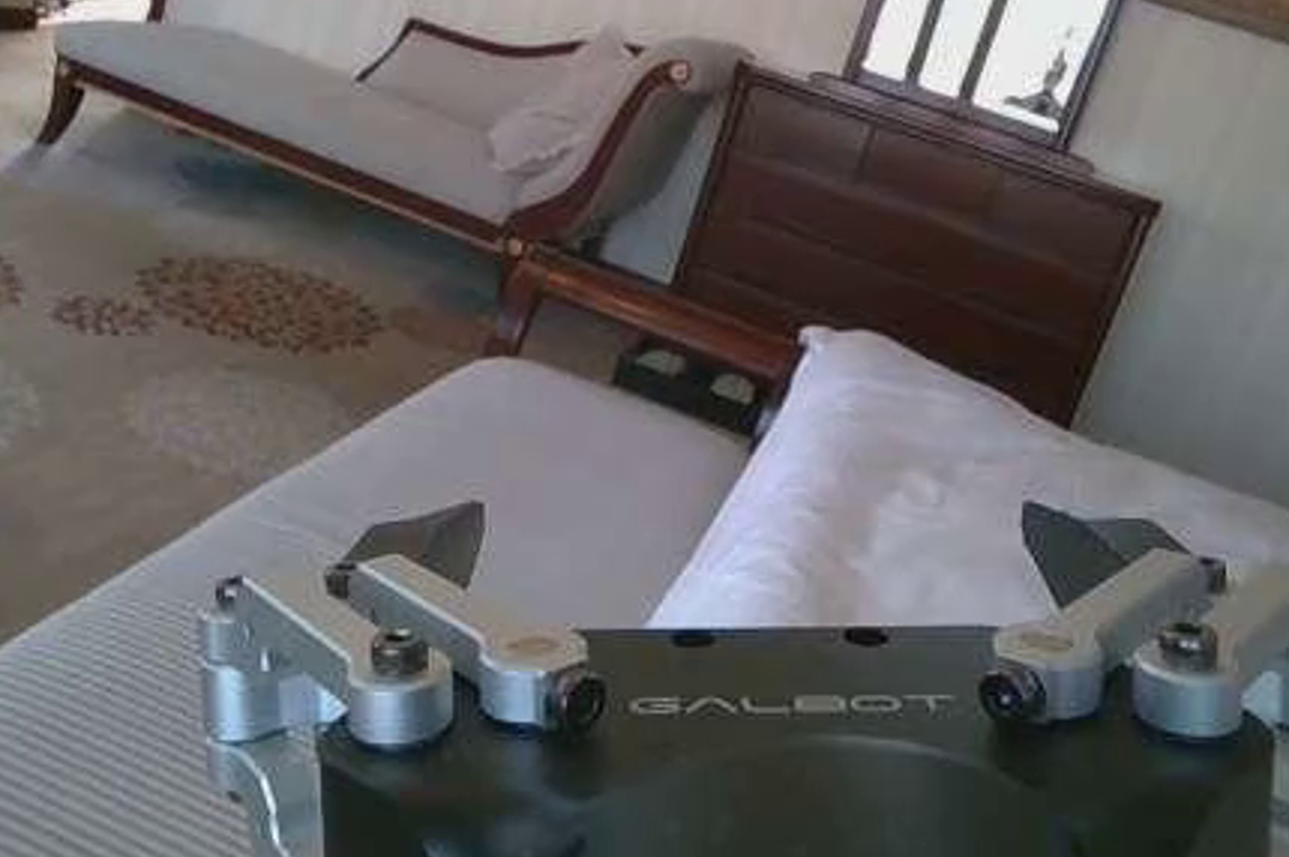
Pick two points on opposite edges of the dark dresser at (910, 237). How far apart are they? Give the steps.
Real span ≈ 112.6 cm
Edges: (712, 172), (1116, 305)
Apparent span = sqrt((1116 - 712)^2 + (305 - 172)^2) = 425 px
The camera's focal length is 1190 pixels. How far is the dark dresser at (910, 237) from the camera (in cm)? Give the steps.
Distance = focal length * real span / apparent span = 1190 * 112.6 / 425 = 315.3 cm
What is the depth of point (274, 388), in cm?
241.7
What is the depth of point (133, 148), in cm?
367.9
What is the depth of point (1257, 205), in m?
3.40
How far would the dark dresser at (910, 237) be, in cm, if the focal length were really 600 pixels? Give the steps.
Distance = focal length * real span / apparent span = 600 * 112.6 / 425 = 159.0 cm
